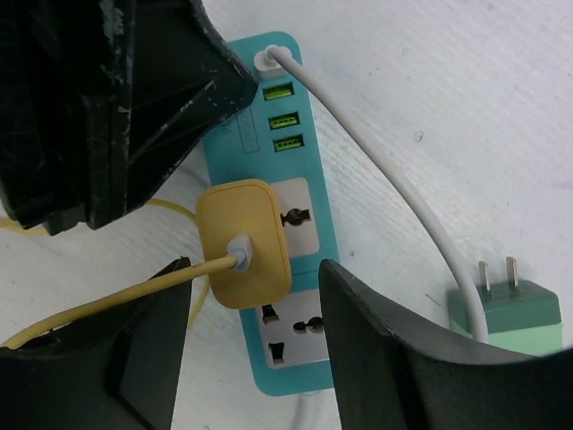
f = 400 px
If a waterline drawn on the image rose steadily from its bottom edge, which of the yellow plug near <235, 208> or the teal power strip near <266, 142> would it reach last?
The teal power strip
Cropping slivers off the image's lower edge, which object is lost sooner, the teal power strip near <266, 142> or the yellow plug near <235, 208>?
The yellow plug
